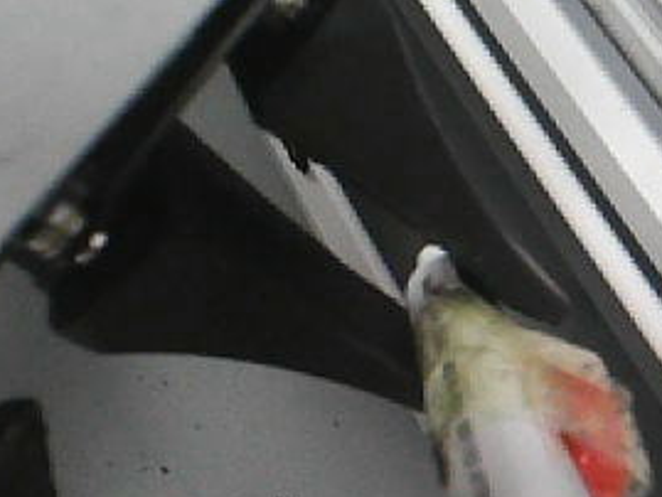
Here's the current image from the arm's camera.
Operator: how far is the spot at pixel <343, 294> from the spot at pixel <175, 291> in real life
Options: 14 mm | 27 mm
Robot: 27 mm
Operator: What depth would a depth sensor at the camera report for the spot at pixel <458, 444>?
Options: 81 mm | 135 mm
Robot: 135 mm
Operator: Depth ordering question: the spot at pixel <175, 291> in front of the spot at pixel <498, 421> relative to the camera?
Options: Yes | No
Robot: No
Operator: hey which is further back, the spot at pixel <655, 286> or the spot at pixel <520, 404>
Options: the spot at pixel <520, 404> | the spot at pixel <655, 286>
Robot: the spot at pixel <655, 286>
